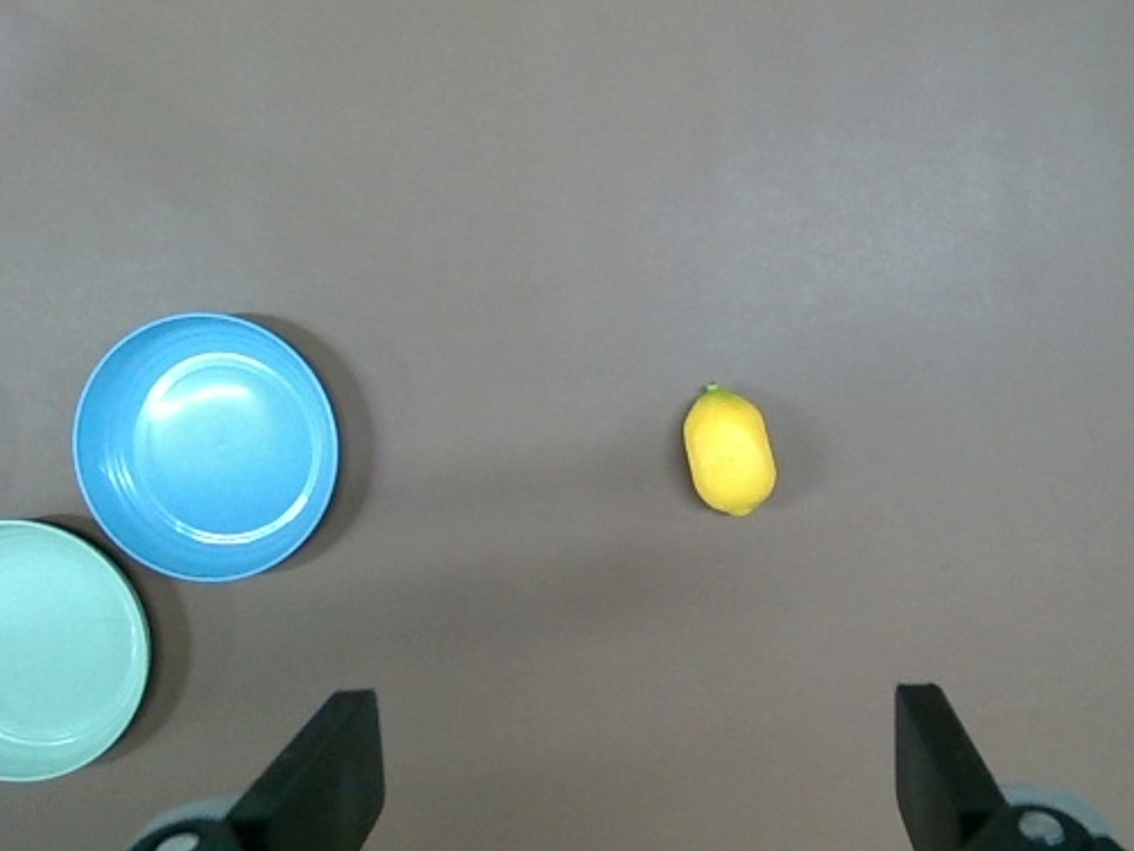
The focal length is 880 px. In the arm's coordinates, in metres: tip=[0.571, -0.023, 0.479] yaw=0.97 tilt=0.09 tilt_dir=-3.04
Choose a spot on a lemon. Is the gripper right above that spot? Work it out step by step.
Lemon: at (725, 433)
Spot straight below the gripper: (714, 441)
Gap right in the image ≈ 0.007 m
Gap up in the image ≈ 0.005 m
Image right, in the arm's axes = (cos(yaw), sin(yaw)) = (cos(0.97), sin(0.97)) = (0.565, 0.825)
Image up, in the arm's axes = (-sin(yaw), cos(yaw)) = (-0.825, 0.565)
Move = gap right × image right + gap up × image up = 0.007 × (0.565, 0.825) + 0.005 × (-0.825, 0.565) = (0.000, 0.009) m
Goal = tip + move = (0.571, -0.023) + (0.000, 0.009) = (0.571, -0.014) m
Distance to move = √(0.000² + 0.009²) = 0.009 m
Lined up (within 0.02 m)? 0.009 < 0.02, so yes
